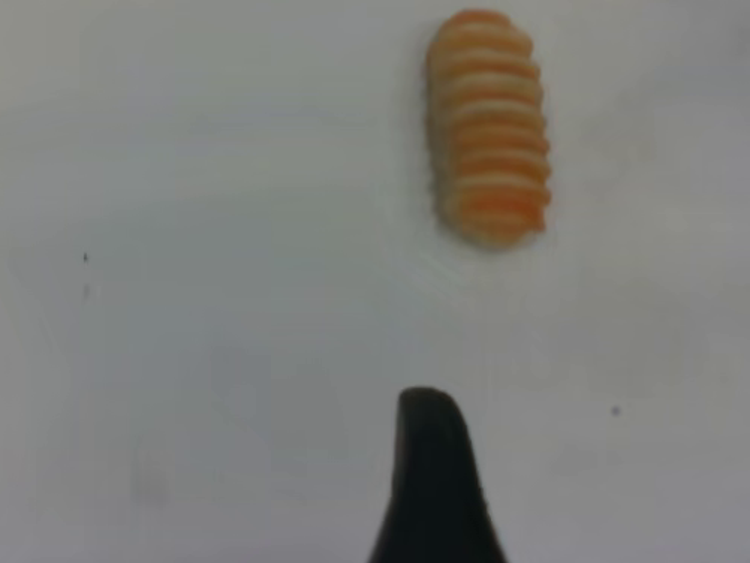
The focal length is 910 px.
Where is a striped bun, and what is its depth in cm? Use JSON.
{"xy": [487, 125], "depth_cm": 50.7}
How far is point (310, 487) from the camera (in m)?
0.466
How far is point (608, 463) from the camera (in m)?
0.471
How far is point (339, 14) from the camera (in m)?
0.590
